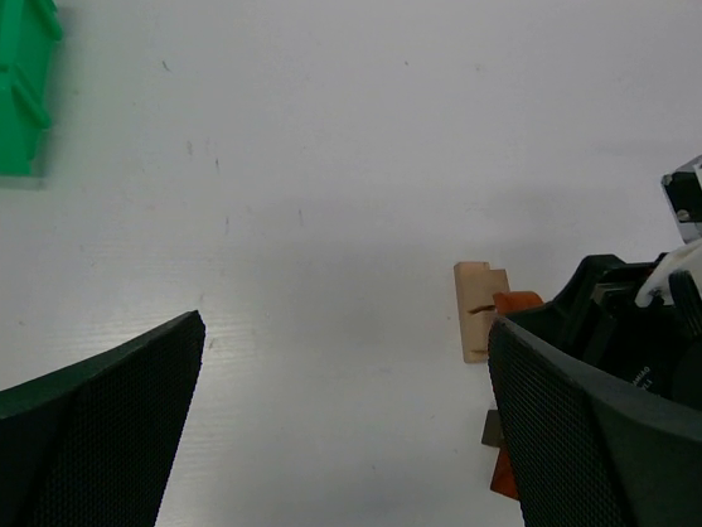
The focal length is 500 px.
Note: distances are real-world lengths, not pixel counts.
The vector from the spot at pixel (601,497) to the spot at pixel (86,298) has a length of 40.5 centimetres.
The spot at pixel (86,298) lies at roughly 39.4 centimetres from the camera.
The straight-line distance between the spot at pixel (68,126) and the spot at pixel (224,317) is 21.7 centimetres.
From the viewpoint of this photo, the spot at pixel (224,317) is 41.0 centimetres away.
